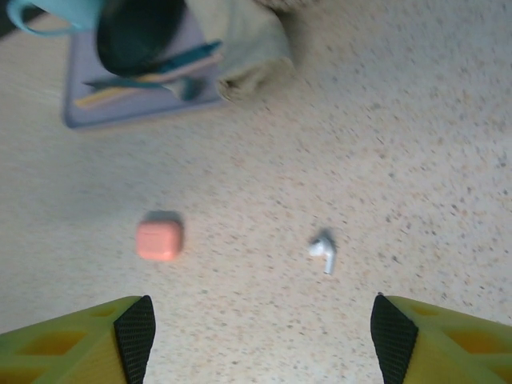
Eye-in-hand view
> If the gripper shifted slightly left, as seen from its camera, would its distance to the white earbud at (321, 247) become smaller or larger?
larger
> To centre the black plate at (136, 31) in the next shot, should the wrist yaw left or right?
left
